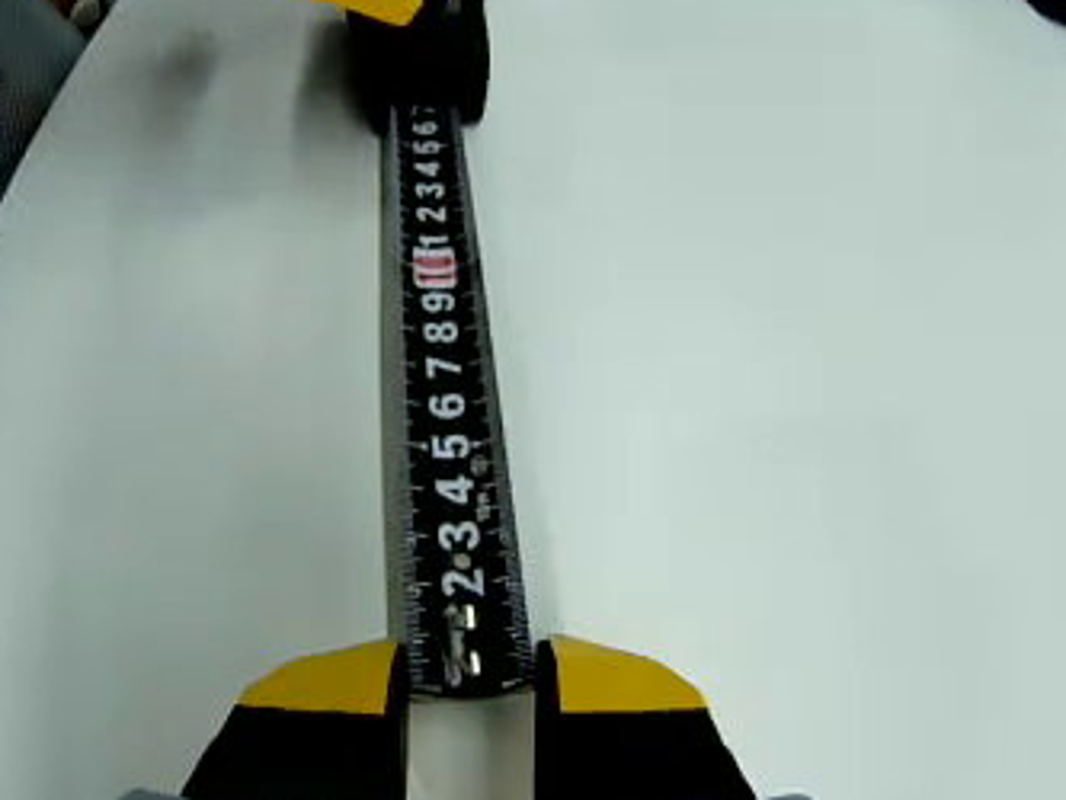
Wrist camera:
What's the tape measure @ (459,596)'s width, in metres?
About 0.023 metres.
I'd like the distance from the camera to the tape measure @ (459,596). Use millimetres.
Around 116 millimetres.
